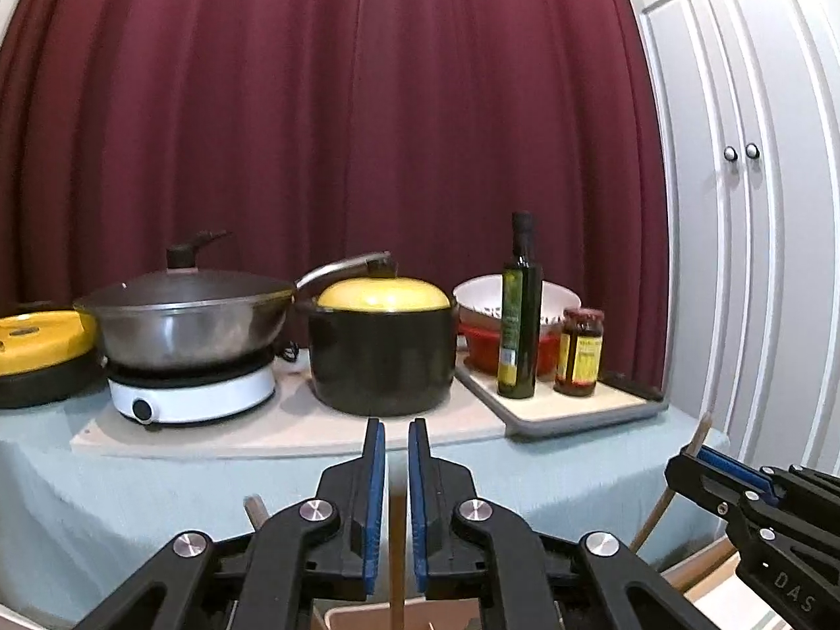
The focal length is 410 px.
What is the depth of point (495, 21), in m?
0.790
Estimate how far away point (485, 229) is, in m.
0.922
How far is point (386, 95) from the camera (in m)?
0.792
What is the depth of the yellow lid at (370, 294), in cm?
57.2
